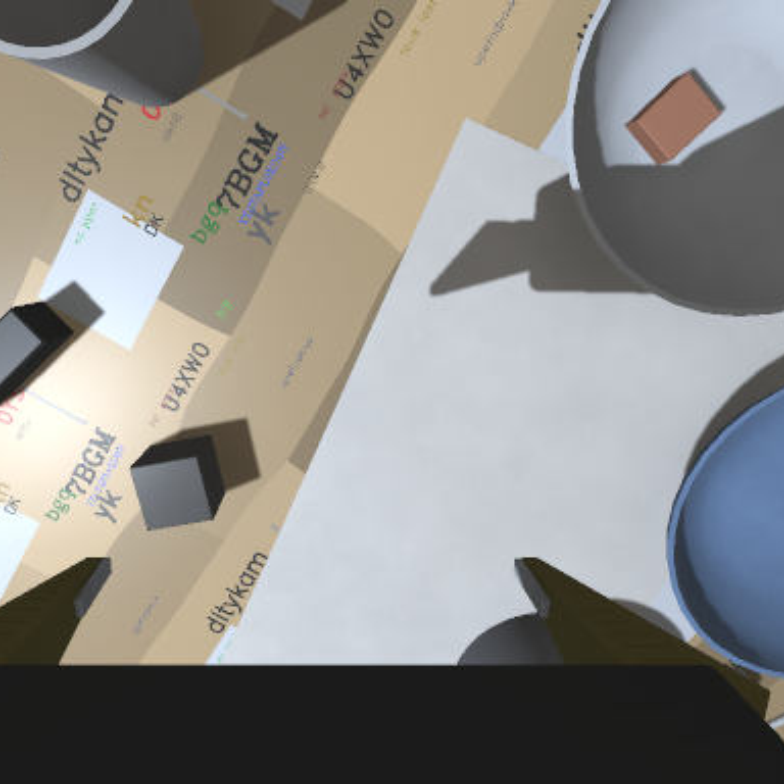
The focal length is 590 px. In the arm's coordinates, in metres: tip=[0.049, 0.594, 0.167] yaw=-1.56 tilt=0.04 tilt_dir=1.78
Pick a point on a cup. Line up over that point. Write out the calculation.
Cup: at (111, 58)
Spot straight below the gripper: (325, 397)
Offset right in the image ≈ -0.067 m
Offset up in the image ≈ 0.136 m
Image right, in the arm's axes = (cos(yaw), sin(yaw)) = (cos(-1.56), sin(-1.56)) = (0.011, -1.000)
Image up, in the arm's axes = (-sin(yaw), cos(yaw)) = (1.000, 0.011)
Move = offset right * image right + offset up * image up = -0.067 * (0.011, -1.000) + 0.136 * (1.000, 0.011) = (0.135, 0.068) m
New position = tip + move = (0.049, 0.594) + (0.135, 0.068) = (0.184, 0.662) m
Length of the move = sqrt(0.135^2 + 0.068^2) = 0.151 m
Lined up before the move (within 0.02 m)? 0.151 >= 0.02, so no
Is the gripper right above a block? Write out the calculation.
Block: at (178, 482)
Spot straight below the gripper: (325, 397)
Offset right in the image ≈ -0.070 m
Offset up in the image ≈ -0.035 m
Image right, in the arm's axes = (cos(yaw), sin(yaw)) = (cos(-1.56), sin(-1.56)) = (0.011, -1.000)
Image up, in the arm's axes = (-sin(yaw), cos(yaw)) = (1.000, 0.011)
Move = offset right * image right + offset up * image up = -0.070 * (0.011, -1.000) + (-0.035) * (1.000, 0.011) = (-0.036, 0.070) m
New position = tip + move = (0.049, 0.594) + (-0.036, 0.070) = (0.013, 0.664) m
Length of the move = sqrt((-0.036)^2 + 0.070^2) = 0.079 m
Lined up (within 0.02 m)? 0.079 >= 0.02, so no
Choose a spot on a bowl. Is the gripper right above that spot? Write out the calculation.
Bowl: at (738, 174)
Spot straight below the gripper: (325, 397)
Offset right in the image ≈ 0.191 m
Offset up in the image ≈ 0.110 m
Image right, in the arm's axes = (cos(yaw), sin(yaw)) = (cos(-1.56), sin(-1.56)) = (0.011, -1.000)
Image up, in the arm's axes = (-sin(yaw), cos(yaw)) = (1.000, 0.011)
Move = offset right * image right + offset up * image up = 0.191 * (0.011, -1.000) + 0.110 * (1.000, 0.011) = (0.112, -0.190) m
New position = tip + move = (0.049, 0.594) + (0.112, -0.190) = (0.161, 0.404) m
Length of the move = sqrt(0.112^2 + (-0.190)^2) = 0.221 m
Lined up (within 0.02 m)? 0.221 >= 0.02, so no
